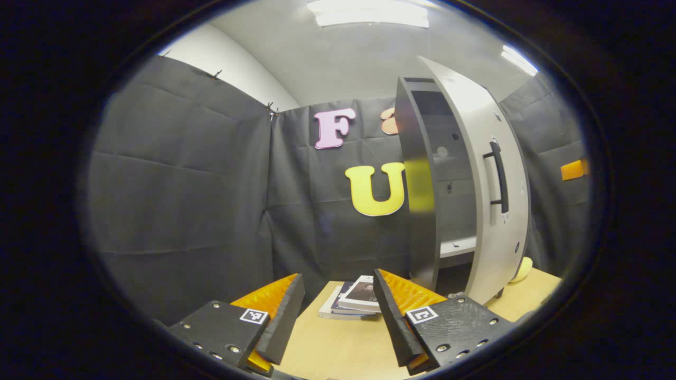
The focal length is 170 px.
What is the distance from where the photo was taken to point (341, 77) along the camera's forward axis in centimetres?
74.7

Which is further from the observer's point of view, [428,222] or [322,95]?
[322,95]

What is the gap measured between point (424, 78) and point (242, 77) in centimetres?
64.7

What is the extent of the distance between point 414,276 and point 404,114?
26.1 centimetres

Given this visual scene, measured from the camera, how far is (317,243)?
0.339 m

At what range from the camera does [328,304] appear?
20.8 cm

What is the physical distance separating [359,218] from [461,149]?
24.8cm

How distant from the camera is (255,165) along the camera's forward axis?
34.4cm

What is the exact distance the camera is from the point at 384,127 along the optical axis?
0.357 metres

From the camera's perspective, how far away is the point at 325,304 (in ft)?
0.686

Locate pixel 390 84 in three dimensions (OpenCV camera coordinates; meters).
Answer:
(0.325, -0.740, 0.792)

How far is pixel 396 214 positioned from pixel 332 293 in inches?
8.37

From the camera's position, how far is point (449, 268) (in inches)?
8.62

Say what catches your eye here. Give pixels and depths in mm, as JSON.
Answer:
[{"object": "cabinet", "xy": [422, 185], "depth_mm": 171}]

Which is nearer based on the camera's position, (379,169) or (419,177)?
(419,177)

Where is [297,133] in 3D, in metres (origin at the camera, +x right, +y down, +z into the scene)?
(-0.099, -0.168, 0.394)

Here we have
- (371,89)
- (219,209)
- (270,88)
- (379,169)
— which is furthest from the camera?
(371,89)

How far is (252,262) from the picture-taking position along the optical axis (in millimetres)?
283
